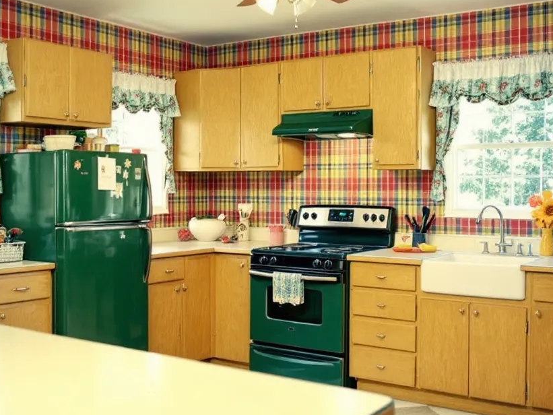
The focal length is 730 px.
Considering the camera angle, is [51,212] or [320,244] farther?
[320,244]

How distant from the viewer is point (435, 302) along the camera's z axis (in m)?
4.37

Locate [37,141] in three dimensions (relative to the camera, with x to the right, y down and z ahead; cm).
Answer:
(-156, -43, 473)

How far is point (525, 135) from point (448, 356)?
1.57 m

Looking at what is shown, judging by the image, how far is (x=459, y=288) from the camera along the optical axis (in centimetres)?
427

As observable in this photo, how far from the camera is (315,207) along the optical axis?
550 centimetres

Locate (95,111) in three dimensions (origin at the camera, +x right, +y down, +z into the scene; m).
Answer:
(-1.19, -0.63, 4.75)

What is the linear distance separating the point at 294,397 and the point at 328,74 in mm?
3908

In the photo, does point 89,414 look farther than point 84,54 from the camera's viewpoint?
No

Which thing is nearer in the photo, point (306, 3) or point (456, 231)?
point (306, 3)

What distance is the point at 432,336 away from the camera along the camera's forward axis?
438cm

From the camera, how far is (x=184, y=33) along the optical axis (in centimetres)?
564

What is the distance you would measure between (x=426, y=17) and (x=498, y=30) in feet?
1.66

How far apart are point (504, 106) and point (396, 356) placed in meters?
1.80

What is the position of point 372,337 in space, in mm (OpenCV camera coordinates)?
(598, 811, 4564)

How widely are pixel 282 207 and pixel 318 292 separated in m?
1.23

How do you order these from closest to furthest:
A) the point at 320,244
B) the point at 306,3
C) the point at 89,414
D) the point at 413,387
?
1. the point at 89,414
2. the point at 306,3
3. the point at 413,387
4. the point at 320,244

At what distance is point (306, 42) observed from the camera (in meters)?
5.64

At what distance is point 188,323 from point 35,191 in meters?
1.47

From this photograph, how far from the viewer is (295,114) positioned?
5.27 m

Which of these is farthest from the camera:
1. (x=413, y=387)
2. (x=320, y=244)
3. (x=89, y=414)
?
(x=320, y=244)

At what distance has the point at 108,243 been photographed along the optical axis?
4344 millimetres

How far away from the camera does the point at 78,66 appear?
4.62 m
